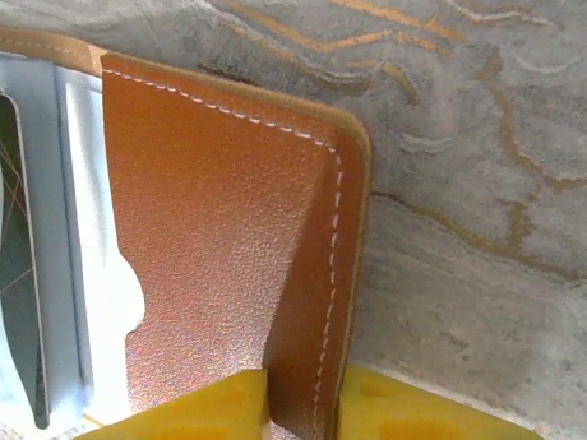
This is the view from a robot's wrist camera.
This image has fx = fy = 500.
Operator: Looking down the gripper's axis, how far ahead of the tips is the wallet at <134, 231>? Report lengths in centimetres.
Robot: 2.1
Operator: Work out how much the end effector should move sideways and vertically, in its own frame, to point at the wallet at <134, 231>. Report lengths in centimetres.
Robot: left: 3.4; up: 2.3
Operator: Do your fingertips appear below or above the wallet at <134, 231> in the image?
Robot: below
